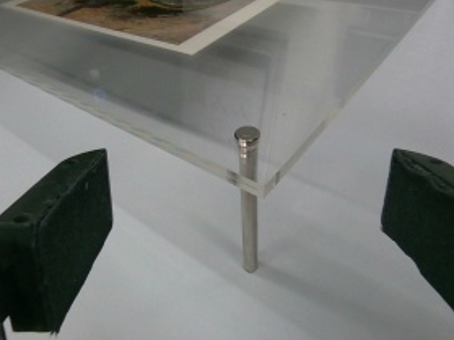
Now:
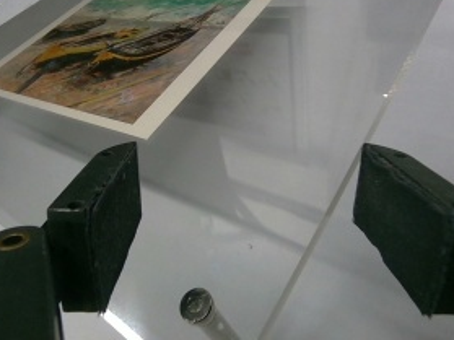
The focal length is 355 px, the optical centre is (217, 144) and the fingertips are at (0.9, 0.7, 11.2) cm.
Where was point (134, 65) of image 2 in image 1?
[174, 12]
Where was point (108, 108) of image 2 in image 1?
[153, 34]
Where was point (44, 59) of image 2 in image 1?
out of view
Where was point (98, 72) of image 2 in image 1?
[140, 12]
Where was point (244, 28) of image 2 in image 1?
[271, 3]
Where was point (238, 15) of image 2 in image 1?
out of view
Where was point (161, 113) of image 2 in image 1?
[204, 41]
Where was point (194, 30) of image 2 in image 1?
out of view
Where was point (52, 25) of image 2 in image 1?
out of view
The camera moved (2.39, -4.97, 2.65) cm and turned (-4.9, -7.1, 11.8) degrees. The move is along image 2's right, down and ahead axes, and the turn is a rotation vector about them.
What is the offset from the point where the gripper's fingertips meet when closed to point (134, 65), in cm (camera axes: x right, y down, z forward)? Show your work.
Match in image 1: (174, 12)
Lens distortion: small
Without the rotation = (174, 12) rotated by (4.9, 7.1, -11.8) degrees = (187, -14)
Disparity in y = -14 - 65 = -79 px
Pixels from centre = -14 - 144 = -158 px
Depth = (focal length * move down - pixels from centre * move ahead) / disparity = (355 * (-4.97) - (-158) * 2.65) / (-79) = (-1764.35 - (-418.7)) / (-79) = -1345.65 / (-79) = 17.0 cm
Right of the camera = (x - centre x) * depth / focal length = (134 - 217) * 17.0 / 355 = -4.0 cm
Down from the camera = (y - centre y) * depth / focal length = (65 - 144) * 17.0 / 355 = -3.8 cm
Offset = (right, down, depth) - fingertips = (-4.0, -3.8, 17.0) - (0.9, 0.7, 11.2) = (-4.9, -4.5, 5.8) cm
Between the fingers? no
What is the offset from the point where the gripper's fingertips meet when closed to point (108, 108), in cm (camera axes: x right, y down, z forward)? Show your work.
Match in image 1: (153, 34)
Lens distortion: small
Without the rotation = (153, 34) rotated by (4.9, 7.1, -11.8) degrees = (172, 14)
Disparity in y = 14 - 108 = -94 px
Pixels from centre = 14 - 144 = -130 px
Depth = (focal length * move down - pixels from centre * move ahead) / disparity = (355 * (-4.97) - (-130) * 2.65) / (-94) = (-1764.35 - (-344.5)) / (-94) = -1419.85 / (-94) = 15.1 cm
Right of the camera = (x - centre x) * depth / focal length = (108 - 217) * 15.1 / 355 = -4.6 cm
Down from the camera = (y - centre y) * depth / focal length = (108 - 144) * 15.1 / 355 = -1.5 cm
Offset = (right, down, depth) - fingertips = (-4.6, -1.5, 15.1) - (0.9, 0.7, 11.2) = (-5.5, -2.2, 3.9) cm
Between the fingers? no
